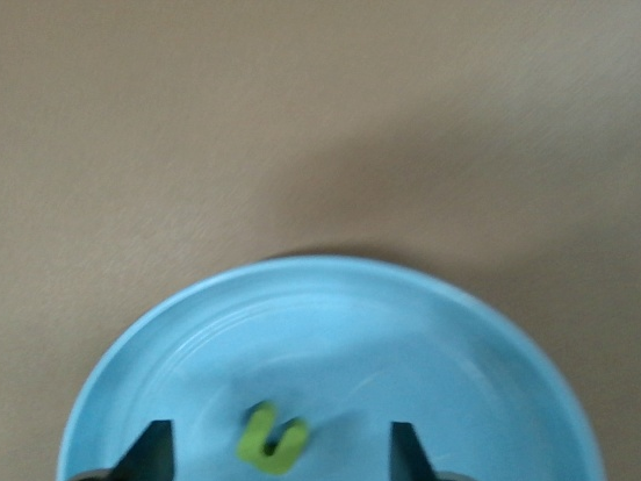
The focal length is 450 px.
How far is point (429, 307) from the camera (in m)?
0.159
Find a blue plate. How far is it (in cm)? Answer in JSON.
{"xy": [358, 345], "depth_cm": 17.4}
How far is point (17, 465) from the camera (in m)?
0.200
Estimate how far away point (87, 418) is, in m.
0.168
